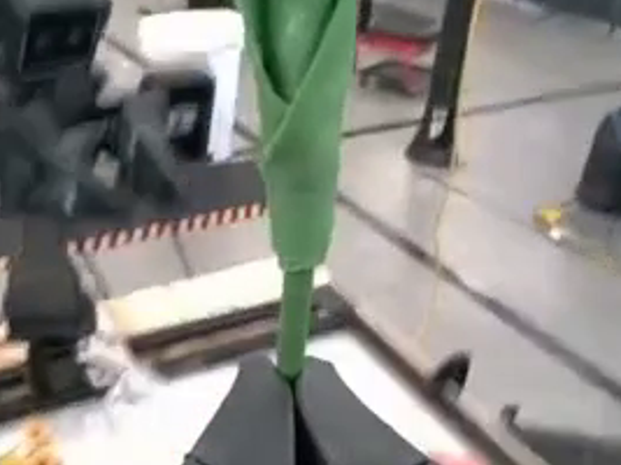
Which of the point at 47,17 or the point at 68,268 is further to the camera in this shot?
the point at 68,268

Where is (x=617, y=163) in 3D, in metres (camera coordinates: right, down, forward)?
(1.198, -0.266, 3.157)

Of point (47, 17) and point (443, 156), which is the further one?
point (443, 156)

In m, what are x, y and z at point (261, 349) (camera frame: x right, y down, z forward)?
(-0.061, 0.142, 0.900)

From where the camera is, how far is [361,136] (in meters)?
3.844

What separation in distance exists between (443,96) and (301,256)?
360.2 cm

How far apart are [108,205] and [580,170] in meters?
3.562

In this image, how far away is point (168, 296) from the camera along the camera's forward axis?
97.2cm

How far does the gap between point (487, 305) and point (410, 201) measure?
766 mm

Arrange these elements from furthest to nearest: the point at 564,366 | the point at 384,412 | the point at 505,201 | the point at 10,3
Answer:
the point at 505,201 > the point at 564,366 > the point at 384,412 > the point at 10,3

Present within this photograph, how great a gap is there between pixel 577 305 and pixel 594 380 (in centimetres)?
40.6

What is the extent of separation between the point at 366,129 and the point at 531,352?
1.816 metres

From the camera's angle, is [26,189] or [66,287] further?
[66,287]

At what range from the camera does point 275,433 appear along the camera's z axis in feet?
0.260

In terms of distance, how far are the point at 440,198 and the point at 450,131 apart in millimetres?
487

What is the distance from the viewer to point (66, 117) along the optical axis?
407mm

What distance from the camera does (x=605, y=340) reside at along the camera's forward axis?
2528 mm

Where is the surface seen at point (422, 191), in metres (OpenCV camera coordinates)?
(0.468, -0.171, 3.344)

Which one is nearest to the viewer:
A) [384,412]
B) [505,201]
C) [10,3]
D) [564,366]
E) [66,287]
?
[10,3]

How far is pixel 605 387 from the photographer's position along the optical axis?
7.580 feet

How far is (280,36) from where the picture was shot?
87mm

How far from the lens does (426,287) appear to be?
269.3cm

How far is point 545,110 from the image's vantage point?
436.0 cm
